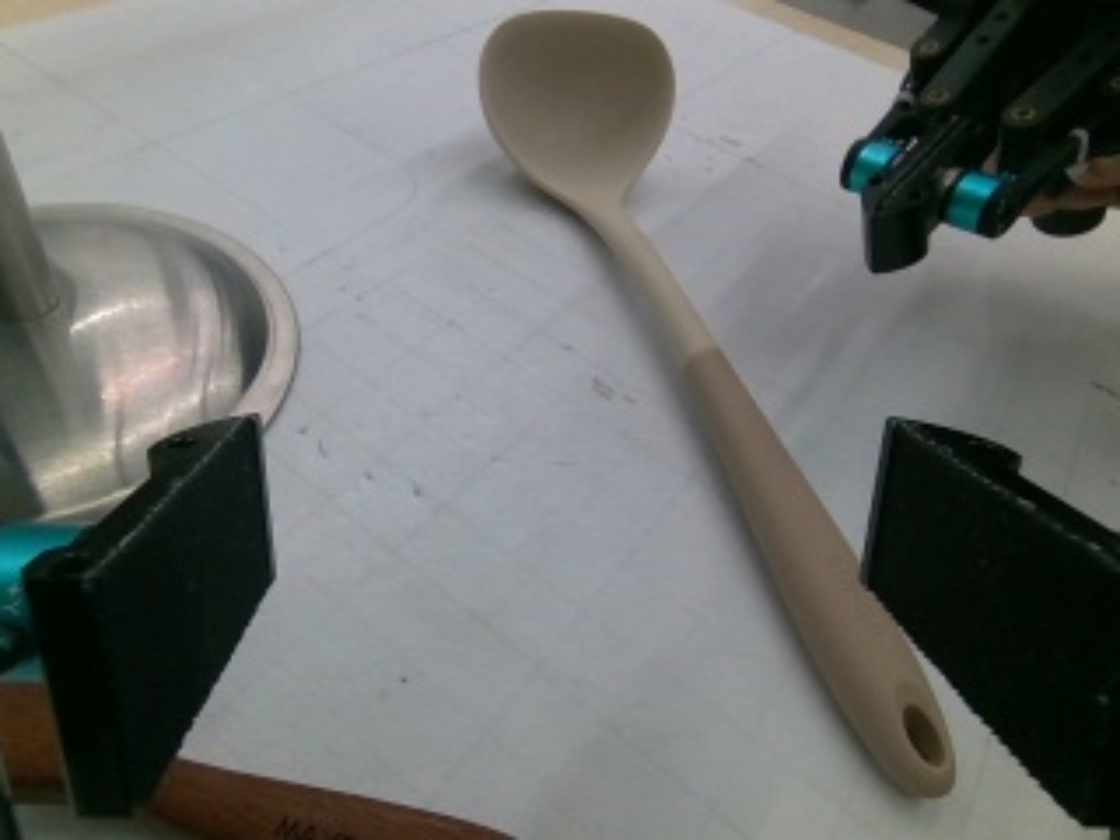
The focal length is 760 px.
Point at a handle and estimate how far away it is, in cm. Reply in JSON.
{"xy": [852, 635], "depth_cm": 18.1}
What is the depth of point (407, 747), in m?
0.166
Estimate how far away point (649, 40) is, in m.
0.310
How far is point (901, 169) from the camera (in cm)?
21.1
